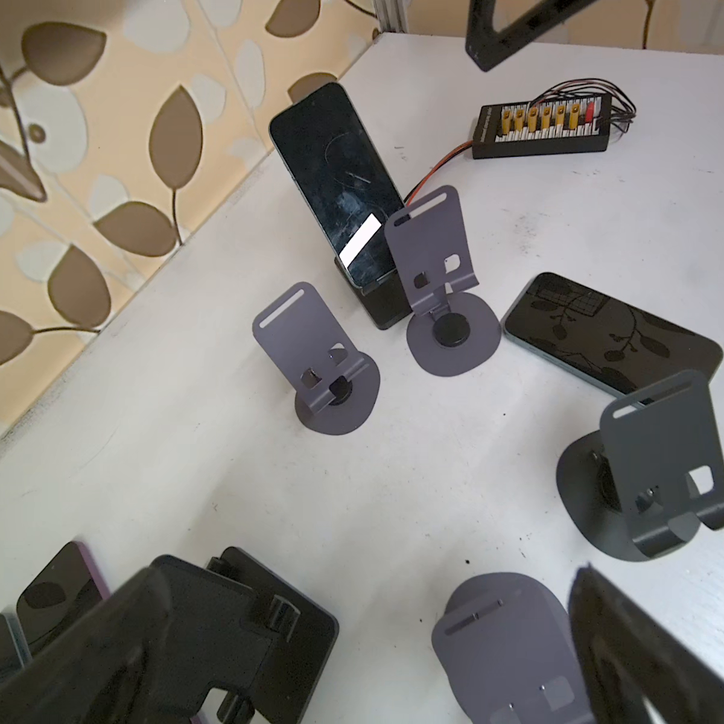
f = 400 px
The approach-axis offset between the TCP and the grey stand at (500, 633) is 2.1 in.
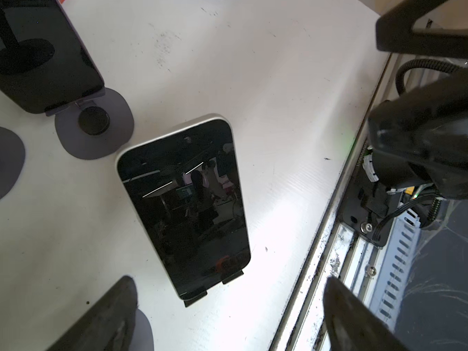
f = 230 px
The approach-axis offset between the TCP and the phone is 2.5 in.
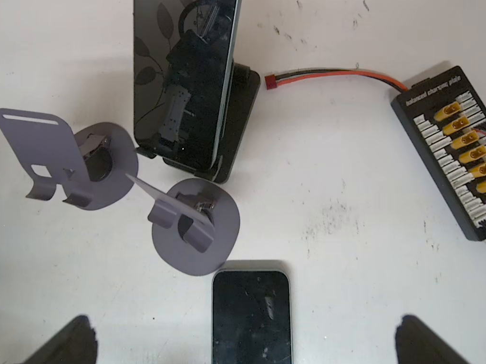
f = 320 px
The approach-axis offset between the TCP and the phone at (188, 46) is 6.3 in.
